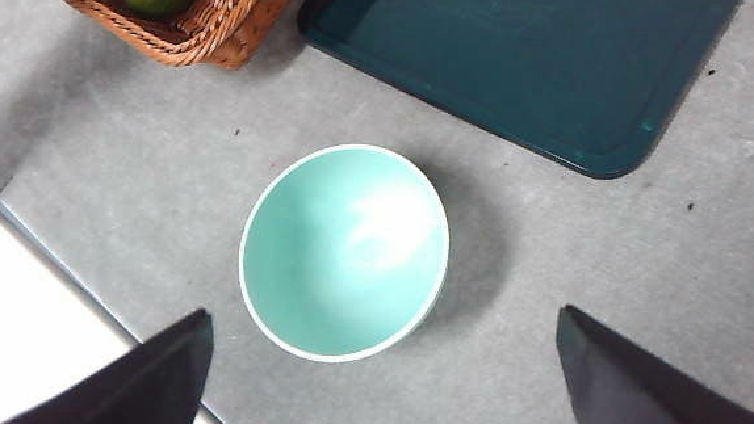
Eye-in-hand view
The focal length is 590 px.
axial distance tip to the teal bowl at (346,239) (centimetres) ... 23.6
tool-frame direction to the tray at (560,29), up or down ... up
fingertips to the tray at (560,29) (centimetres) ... 31.3
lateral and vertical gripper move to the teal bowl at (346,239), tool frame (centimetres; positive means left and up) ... 2.5, -9.8
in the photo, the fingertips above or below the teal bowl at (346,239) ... below
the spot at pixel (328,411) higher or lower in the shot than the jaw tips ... lower
